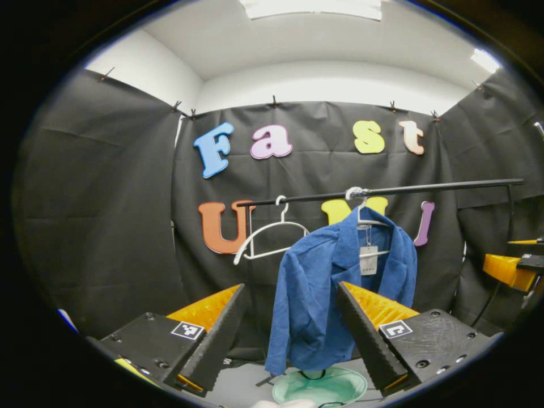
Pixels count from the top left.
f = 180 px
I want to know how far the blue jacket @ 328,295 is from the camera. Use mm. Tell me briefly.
Looks like 335 mm.
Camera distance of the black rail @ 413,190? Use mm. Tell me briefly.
Approximately 288 mm.
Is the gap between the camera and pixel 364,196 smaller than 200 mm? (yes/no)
no
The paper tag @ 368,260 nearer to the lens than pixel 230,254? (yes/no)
yes
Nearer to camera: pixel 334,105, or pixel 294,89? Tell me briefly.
Pixel 334,105, it seems.
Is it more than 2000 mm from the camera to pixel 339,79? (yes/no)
no
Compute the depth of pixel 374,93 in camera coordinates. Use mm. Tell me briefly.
Roughly 853 mm.
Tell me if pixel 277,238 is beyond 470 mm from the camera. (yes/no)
yes
